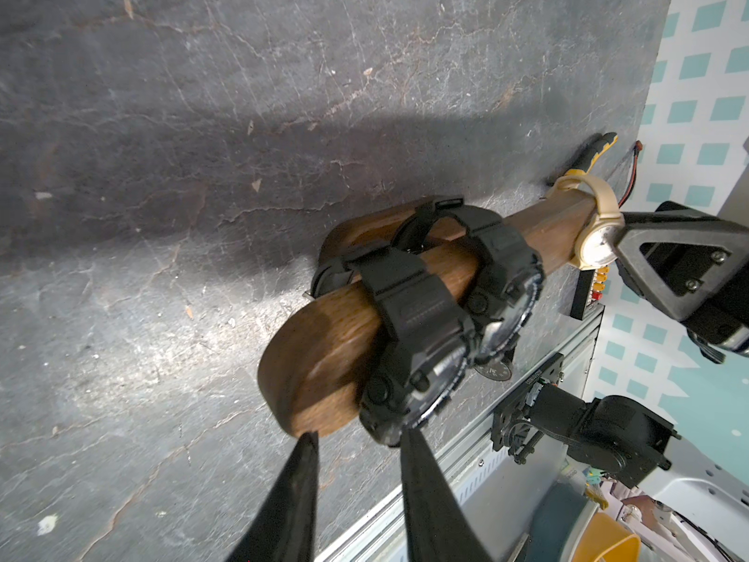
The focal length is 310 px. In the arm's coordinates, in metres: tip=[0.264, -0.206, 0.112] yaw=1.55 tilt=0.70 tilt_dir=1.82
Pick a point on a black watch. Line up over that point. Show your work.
Black watch: at (503, 297)
Spot straight below the gripper: (329, 419)
Error right in the picture ~ 0.070 m
Error up in the picture ~ 0.030 m
Picture right, in the arm's axes = (cos(yaw), sin(yaw)) = (cos(1.55), sin(1.55)) = (0.021, 1.000)
Picture up, in the arm's axes = (-sin(yaw), cos(yaw)) = (-1.000, 0.021)
Move = error right * picture right + error up * picture up = 0.070 * (0.021, 1.000) + 0.030 * (-1.000, 0.021) = (-0.029, 0.071) m
New position = tip + move = (0.264, -0.206) + (-0.029, 0.071) = (0.235, -0.135) m
Length of the move = sqrt((-0.029)**2 + 0.071**2) = 0.077 m
Already lined up (within 0.02 m)? 0.077 >= 0.02, so no
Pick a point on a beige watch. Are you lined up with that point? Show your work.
Beige watch: at (593, 248)
Spot straight below the gripper: (329, 419)
Error right in the picture ~ 0.214 m
Error up in the picture ~ 0.026 m
Picture right, in the arm's axes = (cos(yaw), sin(yaw)) = (cos(1.55), sin(1.55)) = (0.021, 1.000)
Picture up, in the arm's axes = (-sin(yaw), cos(yaw)) = (-1.000, 0.021)
Move = error right * picture right + error up * picture up = 0.214 * (0.021, 1.000) + 0.026 * (-1.000, 0.021) = (-0.022, 0.215) m
New position = tip + move = (0.264, -0.206) + (-0.022, 0.215) = (0.242, 0.009) m
Length of the move = sqrt((-0.022)**2 + 0.215**2) = 0.216 m
Lined up (within 0.02 m)? 0.216 >= 0.02, so no
